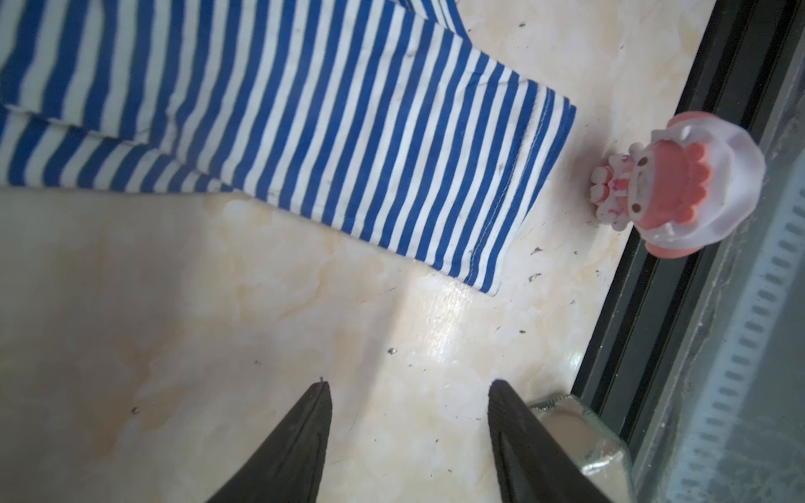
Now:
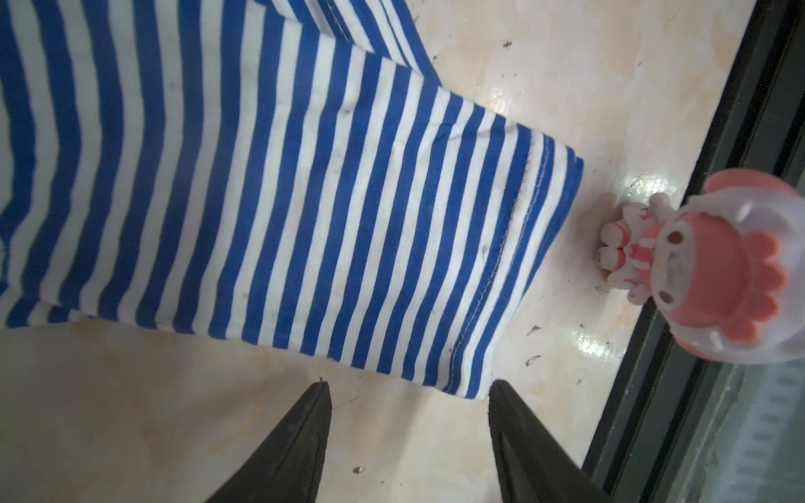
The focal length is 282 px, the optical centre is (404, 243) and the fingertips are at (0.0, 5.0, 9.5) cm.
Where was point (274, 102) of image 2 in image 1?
[361, 47]
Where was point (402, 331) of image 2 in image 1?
[436, 228]
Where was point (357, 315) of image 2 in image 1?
[404, 210]
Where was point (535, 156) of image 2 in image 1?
[540, 100]
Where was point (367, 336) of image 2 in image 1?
[409, 230]
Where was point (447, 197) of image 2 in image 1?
[475, 126]
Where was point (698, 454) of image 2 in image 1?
[676, 381]
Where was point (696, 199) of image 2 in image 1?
[657, 132]
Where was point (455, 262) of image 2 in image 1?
[479, 175]
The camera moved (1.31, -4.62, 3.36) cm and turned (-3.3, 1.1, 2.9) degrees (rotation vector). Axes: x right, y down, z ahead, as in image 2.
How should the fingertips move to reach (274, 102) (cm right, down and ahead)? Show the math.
In image 1: (361, 47)
Lens distortion: small, but non-square pixels can throw off triangulation
Estimated depth ≈ 8.7 cm
Right of the camera ≈ -4.0 cm
Down from the camera ≈ -4.1 cm
From the fingertips = (right, down, depth) - fingertips = (-4.0, -4.1, 8.7) - (0.0, 5.0, 9.5) = (-4.0, -9.1, -0.8) cm
Between the fingers? no
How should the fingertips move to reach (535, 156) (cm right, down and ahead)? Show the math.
In image 1: (540, 100)
Lens distortion: small, but non-square pixels can throw off triangulation
Estimated depth ≈ 10.8 cm
Right of the camera ≈ 5.0 cm
Down from the camera ≈ -3.1 cm
From the fingertips = (right, down, depth) - fingertips = (5.0, -3.1, 10.8) - (0.0, 5.0, 9.5) = (5.0, -8.1, 1.3) cm
Between the fingers? no
